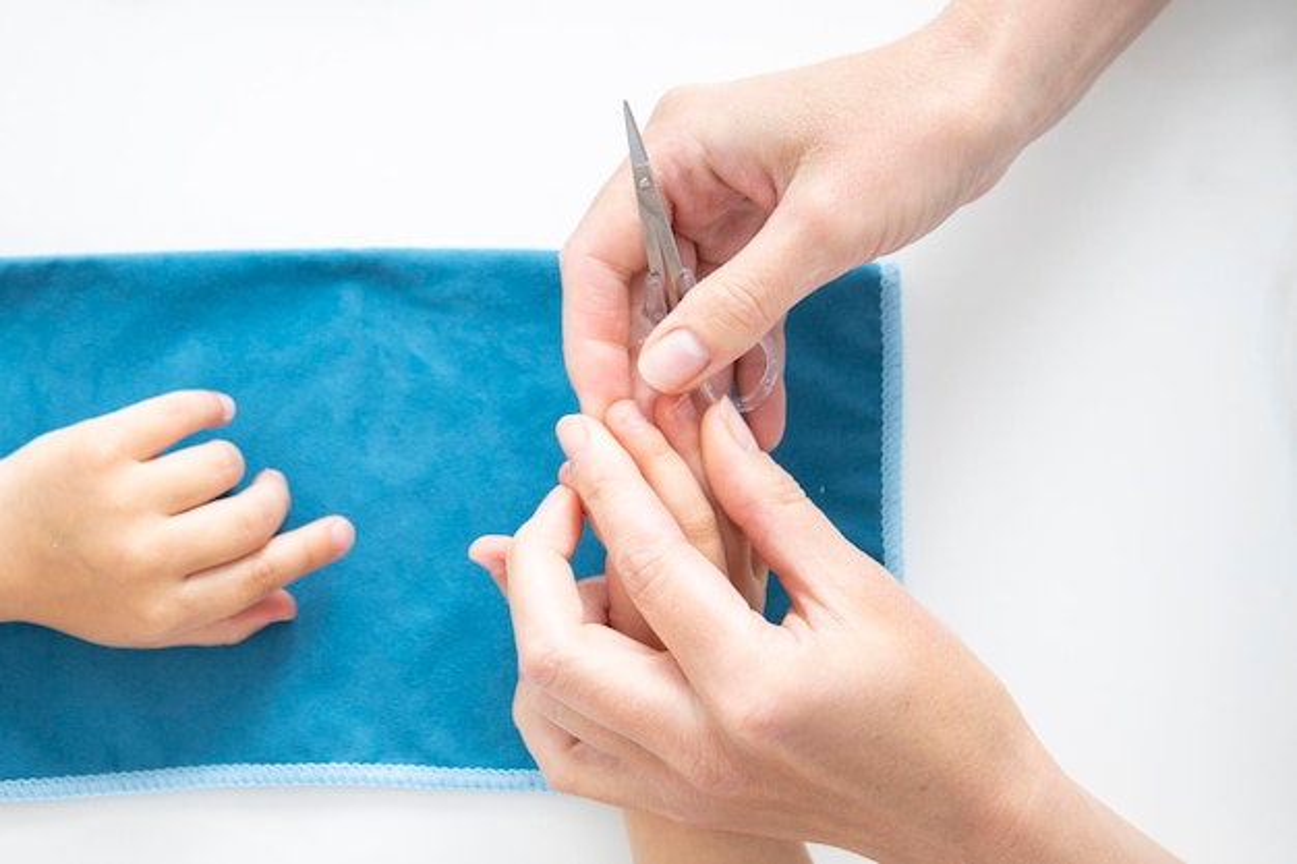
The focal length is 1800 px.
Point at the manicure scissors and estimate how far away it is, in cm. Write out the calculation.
Position in the image: (676, 272)
Endpoints: (622, 106), (742, 409)
Apparent size = √((742 - 622)² + (409 - 106)²) = 326 px
Physical size ≈ 8.8 cm
Depth = focal length · physical size / apparent size = 1800 · 8.8 / 326 = 48.6 cm
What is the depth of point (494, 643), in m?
0.555
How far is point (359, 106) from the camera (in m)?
0.572
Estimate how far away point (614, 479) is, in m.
0.454
